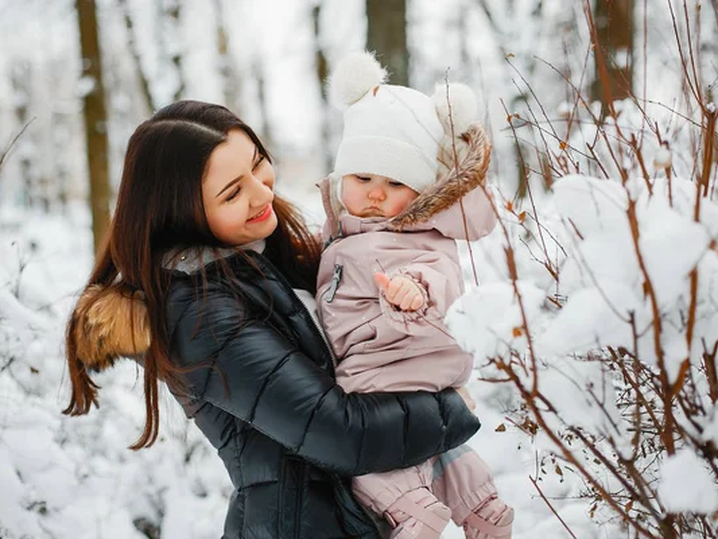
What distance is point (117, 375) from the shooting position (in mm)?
5033

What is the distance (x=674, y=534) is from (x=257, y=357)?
0.96 metres

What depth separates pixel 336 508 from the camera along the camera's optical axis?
1.70 meters

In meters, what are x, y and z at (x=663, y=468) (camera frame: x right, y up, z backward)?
(0.51, -0.33, -1.10)

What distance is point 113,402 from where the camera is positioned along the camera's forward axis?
435 cm

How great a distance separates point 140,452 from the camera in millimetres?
3915

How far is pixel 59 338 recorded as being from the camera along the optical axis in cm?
400

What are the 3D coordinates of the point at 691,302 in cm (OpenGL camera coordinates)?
(53, -5, -103)

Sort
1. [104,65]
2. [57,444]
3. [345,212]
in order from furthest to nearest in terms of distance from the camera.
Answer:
[104,65] > [57,444] > [345,212]

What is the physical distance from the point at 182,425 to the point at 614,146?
3.12 m

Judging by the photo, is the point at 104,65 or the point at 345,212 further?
the point at 104,65

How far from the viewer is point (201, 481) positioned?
12.8 feet

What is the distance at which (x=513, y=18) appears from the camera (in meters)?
11.8

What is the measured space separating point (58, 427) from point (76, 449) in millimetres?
228

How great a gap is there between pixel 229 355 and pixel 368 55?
1.12m

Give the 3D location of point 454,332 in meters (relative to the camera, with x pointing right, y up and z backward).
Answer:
(0.18, -0.12, -1.23)

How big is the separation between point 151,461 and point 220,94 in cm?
1292

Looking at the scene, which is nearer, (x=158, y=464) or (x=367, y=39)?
(x=158, y=464)

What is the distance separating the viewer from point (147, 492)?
3.67 meters

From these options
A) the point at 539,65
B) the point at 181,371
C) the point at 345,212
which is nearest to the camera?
the point at 181,371

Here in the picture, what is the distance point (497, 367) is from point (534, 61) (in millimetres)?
9818

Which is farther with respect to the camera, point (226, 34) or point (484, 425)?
point (226, 34)

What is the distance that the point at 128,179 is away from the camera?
1769 millimetres
